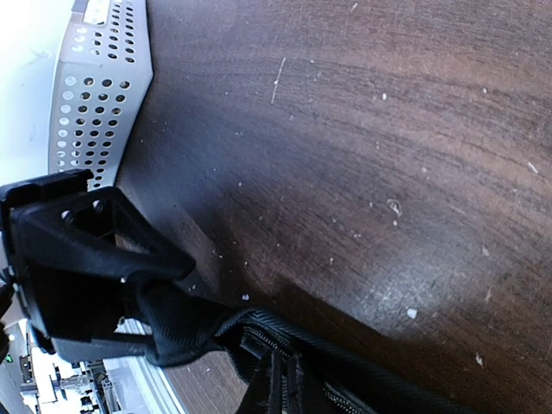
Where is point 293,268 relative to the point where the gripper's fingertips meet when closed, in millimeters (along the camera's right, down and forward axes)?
(3, -33, 6)

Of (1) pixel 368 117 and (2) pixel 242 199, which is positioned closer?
(1) pixel 368 117

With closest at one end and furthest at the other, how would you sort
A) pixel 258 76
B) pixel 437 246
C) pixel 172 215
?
pixel 437 246 → pixel 258 76 → pixel 172 215

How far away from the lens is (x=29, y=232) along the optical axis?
0.092 m

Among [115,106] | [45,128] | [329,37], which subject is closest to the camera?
[329,37]

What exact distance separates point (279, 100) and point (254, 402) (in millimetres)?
96

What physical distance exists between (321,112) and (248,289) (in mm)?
75

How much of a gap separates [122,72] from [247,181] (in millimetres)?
165

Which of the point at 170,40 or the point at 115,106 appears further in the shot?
the point at 115,106

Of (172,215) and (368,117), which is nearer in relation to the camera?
(368,117)

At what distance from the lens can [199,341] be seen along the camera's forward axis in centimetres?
10.2

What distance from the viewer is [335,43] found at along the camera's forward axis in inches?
3.26

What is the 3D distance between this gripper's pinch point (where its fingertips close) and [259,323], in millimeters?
17

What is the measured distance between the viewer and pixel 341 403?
0.076m

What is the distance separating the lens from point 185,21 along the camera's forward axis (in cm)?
17.2

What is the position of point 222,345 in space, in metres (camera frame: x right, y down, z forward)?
(-0.023, 0.055, 0.105)

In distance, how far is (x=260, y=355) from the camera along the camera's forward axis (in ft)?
0.327

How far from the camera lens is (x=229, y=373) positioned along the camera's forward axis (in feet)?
0.436

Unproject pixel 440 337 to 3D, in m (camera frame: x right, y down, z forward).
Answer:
(0.040, 0.033, 0.061)

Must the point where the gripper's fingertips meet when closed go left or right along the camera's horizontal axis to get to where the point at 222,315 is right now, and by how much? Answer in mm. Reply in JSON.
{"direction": "left", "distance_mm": 24}

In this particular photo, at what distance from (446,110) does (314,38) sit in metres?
0.053

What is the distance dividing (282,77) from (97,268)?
105 millimetres

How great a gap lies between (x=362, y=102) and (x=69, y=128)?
0.816ft

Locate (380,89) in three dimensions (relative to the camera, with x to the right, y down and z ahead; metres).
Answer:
(0.027, -0.032, 0.073)

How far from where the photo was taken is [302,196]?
9.5 cm

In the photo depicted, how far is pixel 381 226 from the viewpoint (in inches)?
2.92

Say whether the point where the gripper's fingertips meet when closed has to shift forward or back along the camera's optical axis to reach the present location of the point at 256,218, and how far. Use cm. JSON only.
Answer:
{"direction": "forward", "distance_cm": 2.1}
